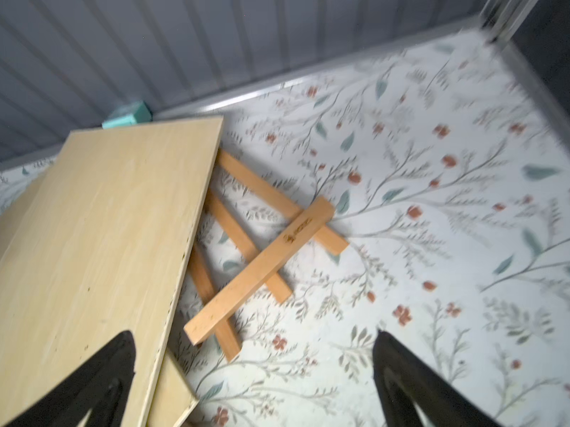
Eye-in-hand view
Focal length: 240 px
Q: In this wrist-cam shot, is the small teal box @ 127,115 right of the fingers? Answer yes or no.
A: no
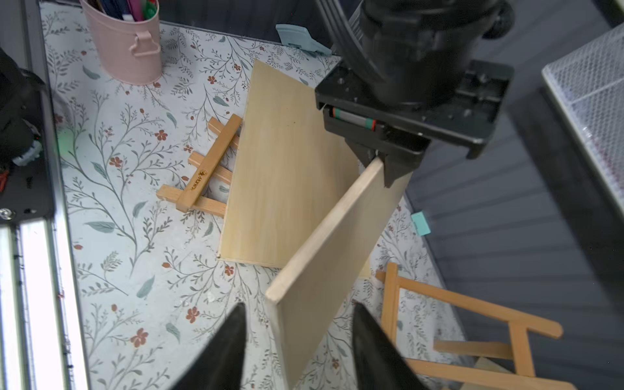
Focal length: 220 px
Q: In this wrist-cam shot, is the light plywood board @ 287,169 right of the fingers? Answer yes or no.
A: no
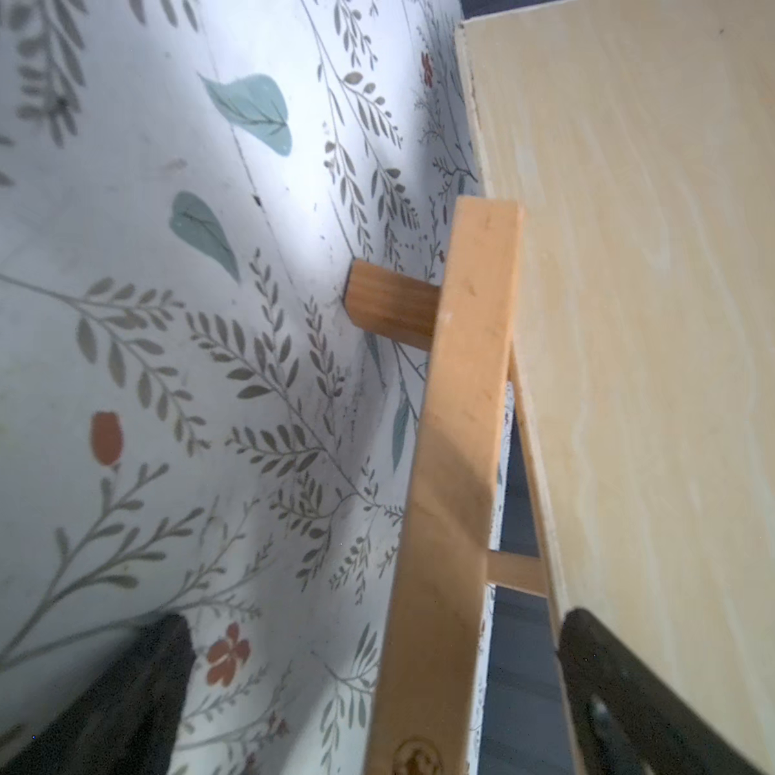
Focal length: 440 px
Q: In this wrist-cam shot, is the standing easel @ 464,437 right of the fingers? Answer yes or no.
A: yes
